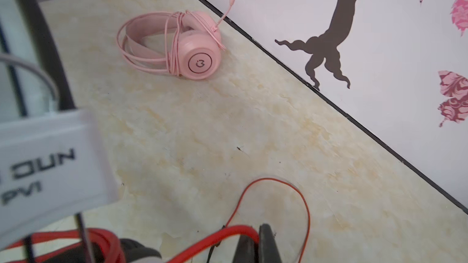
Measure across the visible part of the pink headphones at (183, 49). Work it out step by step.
Physical size ≈ 16.5 cm
Edges: (174, 12), (191, 79)
Size in pixels = √((191 − 174)² + (79 − 12)²) = 69 px
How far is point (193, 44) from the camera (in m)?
0.41
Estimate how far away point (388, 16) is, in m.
0.46
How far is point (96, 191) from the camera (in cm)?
7.0
